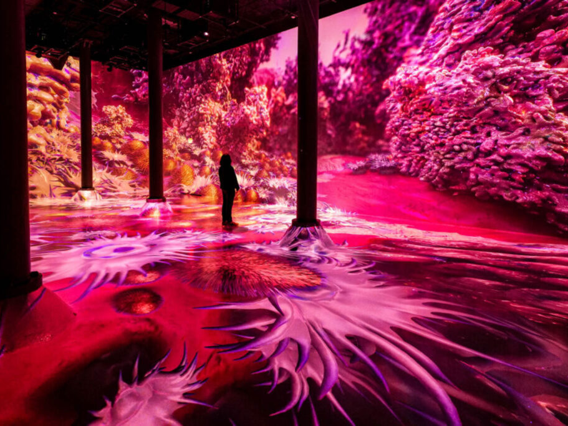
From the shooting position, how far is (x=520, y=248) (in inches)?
173

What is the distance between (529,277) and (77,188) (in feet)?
38.1

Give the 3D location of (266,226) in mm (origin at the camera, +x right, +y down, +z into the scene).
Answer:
(-310, 228, 5939)

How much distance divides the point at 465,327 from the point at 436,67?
207 inches

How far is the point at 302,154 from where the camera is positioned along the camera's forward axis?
4.31 m

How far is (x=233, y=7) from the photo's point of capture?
6594 mm

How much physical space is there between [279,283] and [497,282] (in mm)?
1924

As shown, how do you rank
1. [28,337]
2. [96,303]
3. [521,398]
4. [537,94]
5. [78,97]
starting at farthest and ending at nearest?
[78,97] > [537,94] > [96,303] > [28,337] > [521,398]

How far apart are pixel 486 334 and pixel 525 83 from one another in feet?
15.4

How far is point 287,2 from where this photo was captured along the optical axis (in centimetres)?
699

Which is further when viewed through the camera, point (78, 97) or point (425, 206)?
point (78, 97)

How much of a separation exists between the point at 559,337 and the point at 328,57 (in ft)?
22.0

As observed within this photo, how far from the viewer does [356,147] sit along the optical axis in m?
7.01

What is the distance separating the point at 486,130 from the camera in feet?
18.2

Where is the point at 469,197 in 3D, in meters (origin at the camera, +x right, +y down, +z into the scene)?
(3.11, -0.26, 5.82)

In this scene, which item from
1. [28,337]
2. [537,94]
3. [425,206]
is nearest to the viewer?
[28,337]

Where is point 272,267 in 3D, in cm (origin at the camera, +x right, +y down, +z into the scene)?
(-12, 56, 348)

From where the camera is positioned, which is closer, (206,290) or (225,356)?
(225,356)

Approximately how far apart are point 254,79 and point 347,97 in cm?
300

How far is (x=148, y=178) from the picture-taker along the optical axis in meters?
11.9

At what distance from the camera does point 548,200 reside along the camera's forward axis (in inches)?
201

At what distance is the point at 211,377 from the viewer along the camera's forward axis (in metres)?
1.61

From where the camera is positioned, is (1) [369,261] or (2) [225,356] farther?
(1) [369,261]
